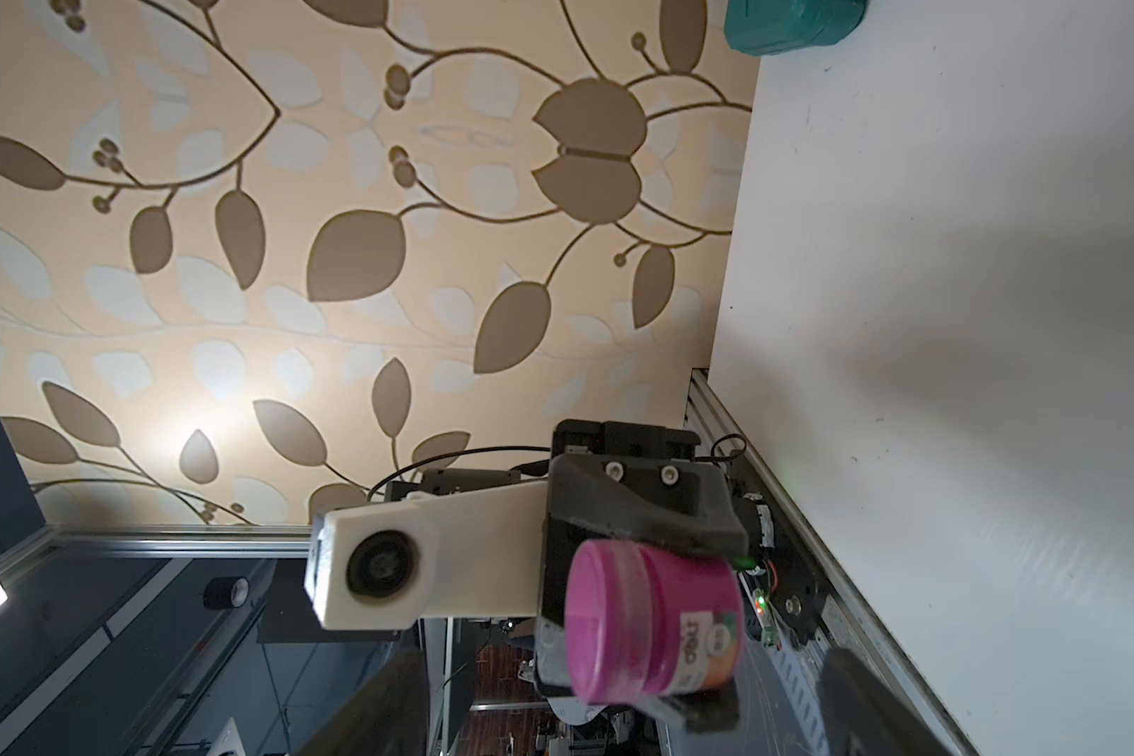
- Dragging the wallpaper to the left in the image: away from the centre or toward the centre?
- Away from the centre
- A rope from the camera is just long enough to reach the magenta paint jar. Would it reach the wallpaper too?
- No
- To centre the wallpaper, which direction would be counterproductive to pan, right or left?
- Right
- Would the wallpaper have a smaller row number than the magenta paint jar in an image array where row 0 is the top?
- Yes
